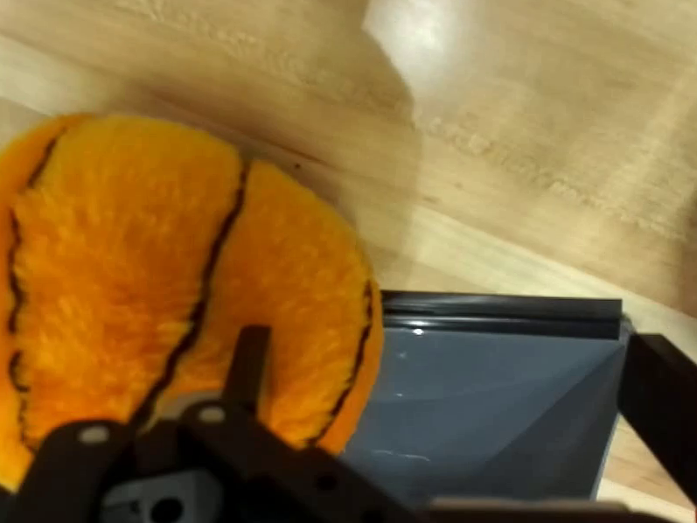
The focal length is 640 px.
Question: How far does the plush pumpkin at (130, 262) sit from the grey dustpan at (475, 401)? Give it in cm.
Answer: 18.9 centimetres.

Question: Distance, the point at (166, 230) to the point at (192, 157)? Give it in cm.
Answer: 2.3 centimetres.

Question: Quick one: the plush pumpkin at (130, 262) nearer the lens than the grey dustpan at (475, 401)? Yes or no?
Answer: Yes.

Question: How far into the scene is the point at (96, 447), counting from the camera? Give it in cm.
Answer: 9.9 centimetres.

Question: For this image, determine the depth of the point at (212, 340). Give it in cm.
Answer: 15.0 centimetres.

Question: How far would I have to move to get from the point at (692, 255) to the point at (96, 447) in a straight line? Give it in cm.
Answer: 18.5 centimetres.

